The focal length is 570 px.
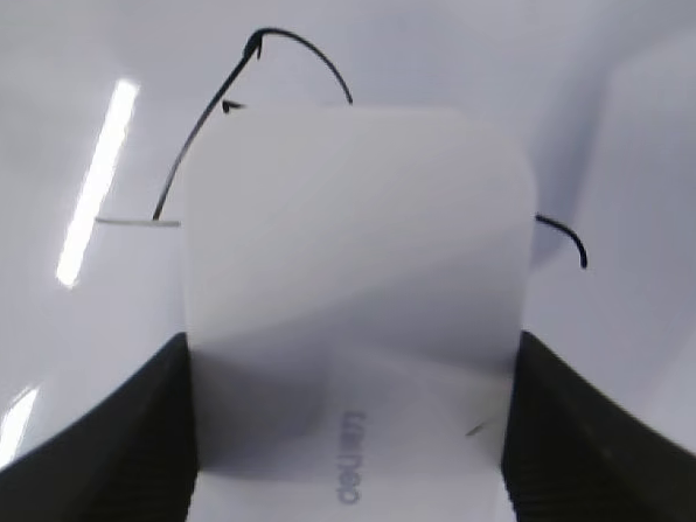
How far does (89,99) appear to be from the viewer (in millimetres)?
260

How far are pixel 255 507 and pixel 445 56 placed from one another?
180mm

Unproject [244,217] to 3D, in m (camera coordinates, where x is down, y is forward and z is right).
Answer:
(-0.008, 0.107, -0.019)

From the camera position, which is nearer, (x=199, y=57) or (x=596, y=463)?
(x=596, y=463)

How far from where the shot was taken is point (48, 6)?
25.7 centimetres

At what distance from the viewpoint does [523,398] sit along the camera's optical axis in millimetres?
100

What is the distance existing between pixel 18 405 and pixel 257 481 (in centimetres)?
24.0

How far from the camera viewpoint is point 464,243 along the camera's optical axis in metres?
0.108

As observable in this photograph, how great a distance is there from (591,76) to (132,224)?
0.678ft

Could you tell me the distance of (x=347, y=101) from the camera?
0.238 metres

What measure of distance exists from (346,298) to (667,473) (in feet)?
0.194

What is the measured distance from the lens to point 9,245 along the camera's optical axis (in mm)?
285

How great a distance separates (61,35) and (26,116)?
41 millimetres

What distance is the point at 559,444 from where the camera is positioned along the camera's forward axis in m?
0.086

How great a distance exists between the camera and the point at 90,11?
0.251m

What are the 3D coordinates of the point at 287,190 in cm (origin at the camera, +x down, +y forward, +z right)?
(-1.3, 10.6, -1.1)

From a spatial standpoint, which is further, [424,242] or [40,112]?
[40,112]

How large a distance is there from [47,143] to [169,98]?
2.64 inches

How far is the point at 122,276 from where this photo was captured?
274mm

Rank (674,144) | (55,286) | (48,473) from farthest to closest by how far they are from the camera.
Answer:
(55,286) → (674,144) → (48,473)

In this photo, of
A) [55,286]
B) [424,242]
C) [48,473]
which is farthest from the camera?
[55,286]

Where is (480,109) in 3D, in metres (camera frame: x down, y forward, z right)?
(-0.061, 0.228, 0.053)

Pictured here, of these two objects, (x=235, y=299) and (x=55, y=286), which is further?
(x=55, y=286)
